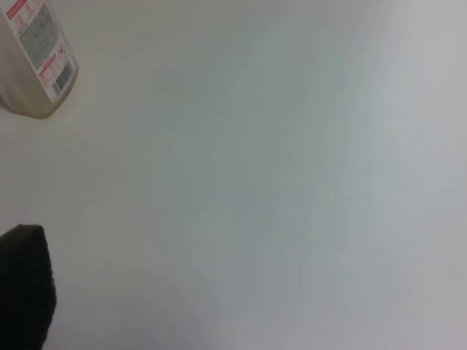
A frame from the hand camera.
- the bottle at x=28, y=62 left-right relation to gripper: left
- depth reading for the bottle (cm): 38.6
